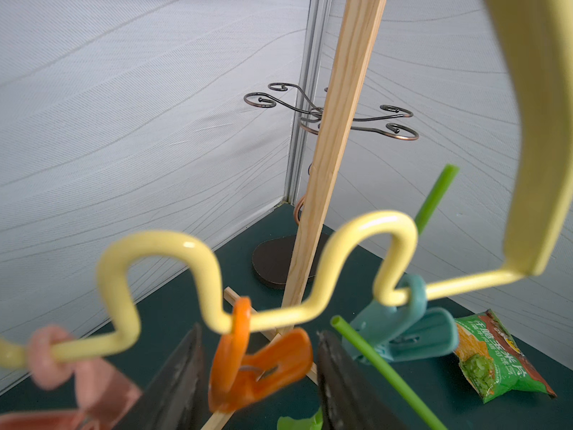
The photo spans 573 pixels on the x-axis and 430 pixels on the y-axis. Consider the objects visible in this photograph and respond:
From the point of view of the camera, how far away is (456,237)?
0.533m

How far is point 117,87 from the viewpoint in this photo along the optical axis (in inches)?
10.78

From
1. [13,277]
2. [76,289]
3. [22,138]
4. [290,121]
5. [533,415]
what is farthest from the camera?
[290,121]

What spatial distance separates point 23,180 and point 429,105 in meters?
0.616

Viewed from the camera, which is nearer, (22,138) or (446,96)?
(22,138)

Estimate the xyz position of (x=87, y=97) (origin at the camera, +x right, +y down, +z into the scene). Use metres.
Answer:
(-0.233, -0.129, 0.255)

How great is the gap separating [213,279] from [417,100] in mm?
520

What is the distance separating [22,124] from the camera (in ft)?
0.726

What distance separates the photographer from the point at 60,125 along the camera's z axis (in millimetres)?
246

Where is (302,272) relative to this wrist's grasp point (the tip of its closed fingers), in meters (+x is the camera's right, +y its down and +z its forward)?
(0.028, 0.017, 0.197)

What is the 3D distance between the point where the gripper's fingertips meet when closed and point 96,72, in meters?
0.329

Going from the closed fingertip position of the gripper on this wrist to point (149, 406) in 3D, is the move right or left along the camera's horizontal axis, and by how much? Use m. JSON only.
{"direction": "left", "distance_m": 0.024}

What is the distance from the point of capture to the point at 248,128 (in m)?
0.489

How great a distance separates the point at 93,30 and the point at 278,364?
34.4 centimetres

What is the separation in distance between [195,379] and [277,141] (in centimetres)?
55.7

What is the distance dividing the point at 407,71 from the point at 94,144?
0.524 metres

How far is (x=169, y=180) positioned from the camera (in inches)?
15.60

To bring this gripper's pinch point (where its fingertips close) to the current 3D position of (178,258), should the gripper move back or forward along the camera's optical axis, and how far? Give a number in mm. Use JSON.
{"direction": "back", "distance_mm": 27}

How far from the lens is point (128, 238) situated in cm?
6.8

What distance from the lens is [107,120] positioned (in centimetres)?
28.1

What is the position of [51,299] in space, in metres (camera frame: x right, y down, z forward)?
(-0.346, 0.116, 0.320)

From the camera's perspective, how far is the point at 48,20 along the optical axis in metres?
0.203

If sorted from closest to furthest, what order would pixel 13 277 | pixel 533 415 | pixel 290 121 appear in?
1. pixel 13 277
2. pixel 533 415
3. pixel 290 121

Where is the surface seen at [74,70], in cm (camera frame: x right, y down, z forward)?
(-23.2, -14.8, 23.5)

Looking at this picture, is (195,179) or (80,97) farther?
(195,179)

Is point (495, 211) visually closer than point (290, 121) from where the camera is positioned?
Yes

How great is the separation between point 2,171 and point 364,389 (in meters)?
0.371
